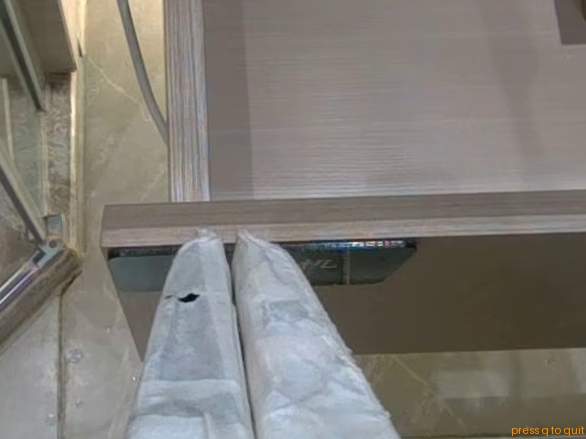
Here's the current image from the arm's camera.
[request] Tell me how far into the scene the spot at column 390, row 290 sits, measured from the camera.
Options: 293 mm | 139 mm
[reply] 293 mm
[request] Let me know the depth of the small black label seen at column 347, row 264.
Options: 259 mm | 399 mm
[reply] 259 mm
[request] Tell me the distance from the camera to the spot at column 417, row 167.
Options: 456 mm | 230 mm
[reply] 456 mm
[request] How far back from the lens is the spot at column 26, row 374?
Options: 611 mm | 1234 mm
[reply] 611 mm
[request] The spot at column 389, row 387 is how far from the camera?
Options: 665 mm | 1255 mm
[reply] 665 mm
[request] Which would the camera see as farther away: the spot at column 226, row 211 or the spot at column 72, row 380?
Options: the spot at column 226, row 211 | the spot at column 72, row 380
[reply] the spot at column 72, row 380
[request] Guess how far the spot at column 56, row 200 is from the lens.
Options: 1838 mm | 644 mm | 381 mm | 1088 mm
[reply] 644 mm
